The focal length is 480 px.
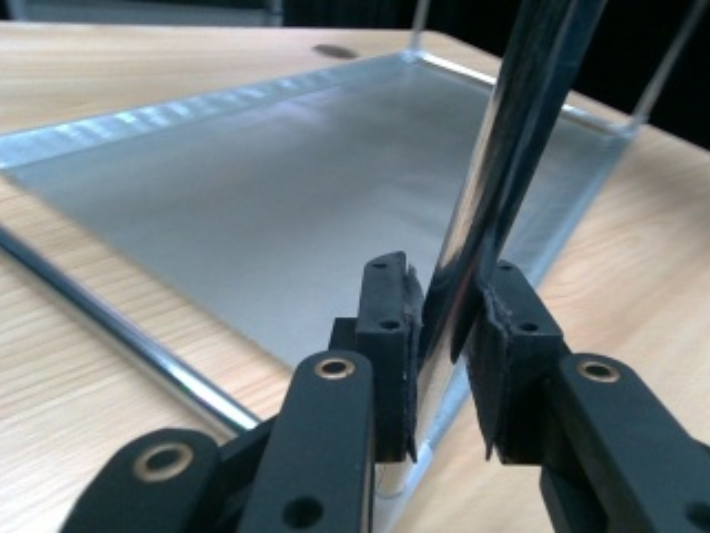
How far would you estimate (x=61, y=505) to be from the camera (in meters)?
0.14

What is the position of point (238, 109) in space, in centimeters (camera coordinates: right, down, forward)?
(-8.6, -11.6, 36.4)

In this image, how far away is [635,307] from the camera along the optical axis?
0.820 ft

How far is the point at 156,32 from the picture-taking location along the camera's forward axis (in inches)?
18.88

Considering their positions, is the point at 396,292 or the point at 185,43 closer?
the point at 396,292

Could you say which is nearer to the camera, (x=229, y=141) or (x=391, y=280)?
(x=391, y=280)

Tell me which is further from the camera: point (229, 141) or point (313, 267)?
point (229, 141)

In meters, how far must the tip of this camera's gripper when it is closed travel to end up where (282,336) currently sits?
0.10

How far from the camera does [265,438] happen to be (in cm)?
6.9

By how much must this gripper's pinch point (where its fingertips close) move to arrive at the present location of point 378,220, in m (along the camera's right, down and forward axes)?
(-0.005, -0.034, 0.163)

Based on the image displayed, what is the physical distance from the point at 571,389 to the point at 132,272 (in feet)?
0.64

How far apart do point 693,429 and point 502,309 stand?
6.70 inches

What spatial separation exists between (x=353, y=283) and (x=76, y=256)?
0.12 metres

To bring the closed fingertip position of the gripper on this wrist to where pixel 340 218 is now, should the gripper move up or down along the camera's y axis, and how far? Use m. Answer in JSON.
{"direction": "up", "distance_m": 0.034}

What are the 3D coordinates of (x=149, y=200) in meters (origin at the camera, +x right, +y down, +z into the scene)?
(-0.104, -0.034, 0.254)

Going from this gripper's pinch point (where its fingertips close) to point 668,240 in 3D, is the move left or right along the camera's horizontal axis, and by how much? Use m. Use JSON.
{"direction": "right", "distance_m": 0.199}

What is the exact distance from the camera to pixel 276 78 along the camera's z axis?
43.0 cm

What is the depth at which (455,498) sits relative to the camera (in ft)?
0.50

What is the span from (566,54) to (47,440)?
0.17 m

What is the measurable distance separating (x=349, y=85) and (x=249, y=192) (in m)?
0.22

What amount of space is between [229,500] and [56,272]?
0.588ft

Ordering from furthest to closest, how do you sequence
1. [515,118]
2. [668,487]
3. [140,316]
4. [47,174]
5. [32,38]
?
[32,38] → [47,174] → [140,316] → [515,118] → [668,487]

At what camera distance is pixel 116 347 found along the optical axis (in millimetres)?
180

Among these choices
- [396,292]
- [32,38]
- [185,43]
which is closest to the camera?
[396,292]

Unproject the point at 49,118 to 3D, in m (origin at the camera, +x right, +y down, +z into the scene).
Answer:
(-0.185, -0.090, 0.305)

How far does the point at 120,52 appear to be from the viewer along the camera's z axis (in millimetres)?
418

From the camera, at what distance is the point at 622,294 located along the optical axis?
258mm
